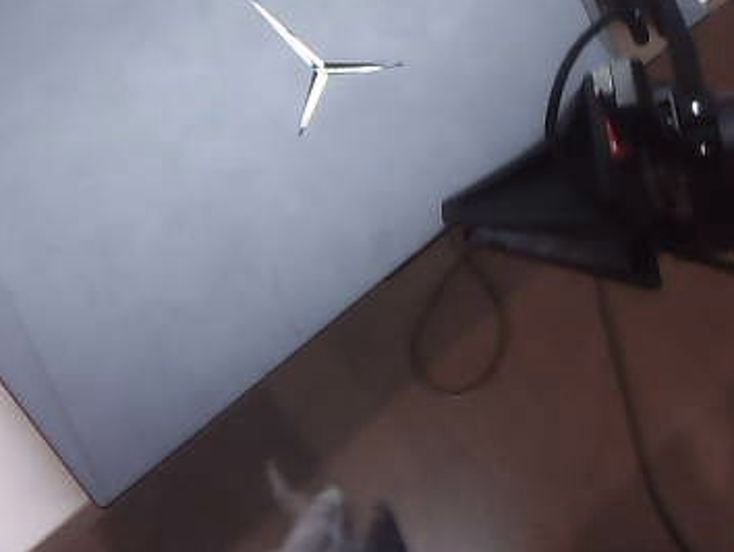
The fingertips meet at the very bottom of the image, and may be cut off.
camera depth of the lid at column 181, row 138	41 centimetres
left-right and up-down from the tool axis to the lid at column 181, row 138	Left: 11 centimetres / down: 11 centimetres
